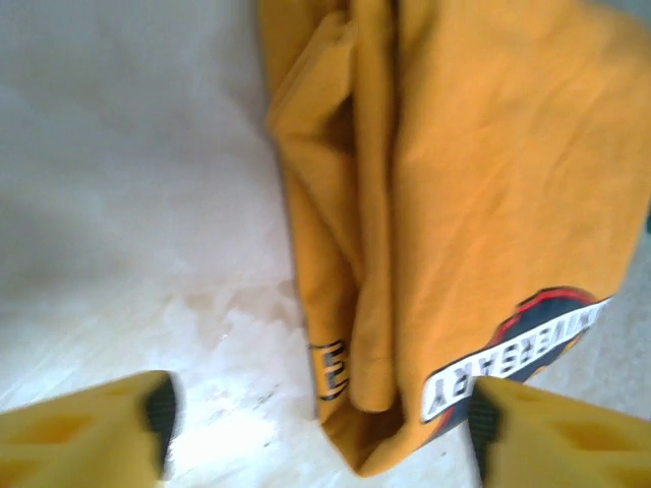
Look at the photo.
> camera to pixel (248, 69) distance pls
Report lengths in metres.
Roughly 0.135m
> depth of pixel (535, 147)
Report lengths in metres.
Roughly 0.163m
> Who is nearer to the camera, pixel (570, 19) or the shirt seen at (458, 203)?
The shirt seen at (458, 203)
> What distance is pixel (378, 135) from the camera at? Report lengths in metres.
Roughly 0.128m
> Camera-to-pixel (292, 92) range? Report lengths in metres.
Roughly 0.127m
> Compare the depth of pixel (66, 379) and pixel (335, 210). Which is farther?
Pixel (335, 210)
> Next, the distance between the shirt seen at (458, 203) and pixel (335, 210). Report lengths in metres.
Roughly 0.042m
